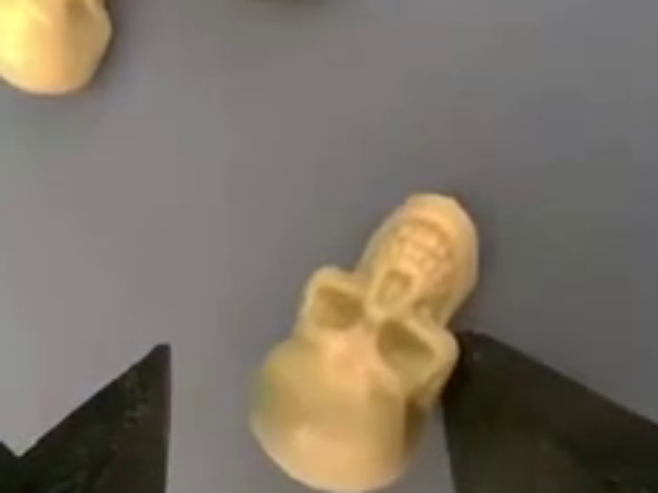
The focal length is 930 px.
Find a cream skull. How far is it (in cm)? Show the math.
Position in the image: (366, 360)
Edges: (304, 483), (435, 198)
Size in pixels = √((435 − 304)² + (483 − 198)²) = 314 px
Actual size ≈ 3.3 cm
Depth = focal length × actual size ÷ size in pixels = 930 × 3.3 ÷ 314 = 9.8 cm
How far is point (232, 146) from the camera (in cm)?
11.4
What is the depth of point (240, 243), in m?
0.115
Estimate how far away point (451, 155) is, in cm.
10.3
